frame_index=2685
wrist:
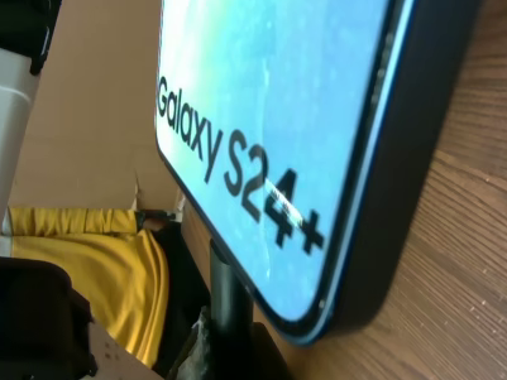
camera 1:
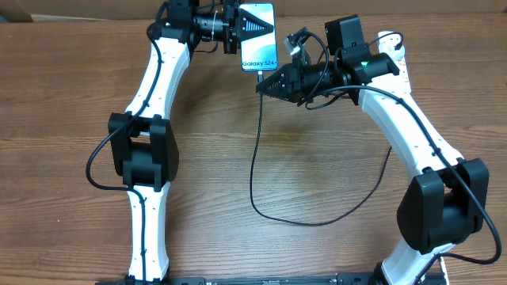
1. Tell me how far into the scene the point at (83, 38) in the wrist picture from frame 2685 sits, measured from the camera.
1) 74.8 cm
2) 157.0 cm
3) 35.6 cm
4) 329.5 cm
1) 74.8 cm
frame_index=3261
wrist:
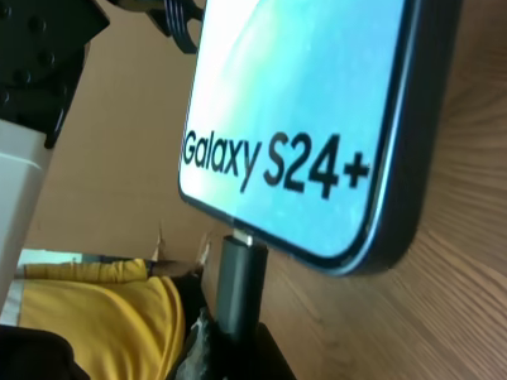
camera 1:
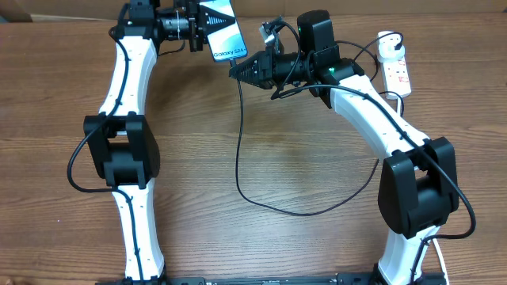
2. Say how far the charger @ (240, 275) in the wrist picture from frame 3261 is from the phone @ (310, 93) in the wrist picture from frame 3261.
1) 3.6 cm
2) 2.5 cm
1) 3.6 cm
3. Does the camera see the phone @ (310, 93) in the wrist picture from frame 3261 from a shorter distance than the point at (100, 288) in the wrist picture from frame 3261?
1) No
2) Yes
2) Yes
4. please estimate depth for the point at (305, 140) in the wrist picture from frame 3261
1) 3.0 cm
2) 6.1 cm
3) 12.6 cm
2) 6.1 cm
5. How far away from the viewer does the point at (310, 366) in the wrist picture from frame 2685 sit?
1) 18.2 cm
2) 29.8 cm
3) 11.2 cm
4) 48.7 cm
4) 48.7 cm
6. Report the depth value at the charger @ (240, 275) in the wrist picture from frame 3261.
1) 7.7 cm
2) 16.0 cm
1) 7.7 cm
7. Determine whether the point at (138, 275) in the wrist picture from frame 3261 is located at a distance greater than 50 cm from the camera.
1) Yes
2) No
1) Yes
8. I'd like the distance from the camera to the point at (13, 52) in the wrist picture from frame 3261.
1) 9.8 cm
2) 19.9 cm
2) 19.9 cm
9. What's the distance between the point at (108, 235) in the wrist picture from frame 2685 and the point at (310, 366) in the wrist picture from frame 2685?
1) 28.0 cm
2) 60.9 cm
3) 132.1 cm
2) 60.9 cm
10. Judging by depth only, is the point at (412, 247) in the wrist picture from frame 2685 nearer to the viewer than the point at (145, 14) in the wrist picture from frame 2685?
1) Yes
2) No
1) Yes
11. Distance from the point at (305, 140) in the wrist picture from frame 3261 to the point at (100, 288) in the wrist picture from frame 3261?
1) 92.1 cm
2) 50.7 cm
1) 92.1 cm
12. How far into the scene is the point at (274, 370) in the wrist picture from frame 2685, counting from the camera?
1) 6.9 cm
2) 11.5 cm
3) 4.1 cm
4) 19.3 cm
1) 6.9 cm
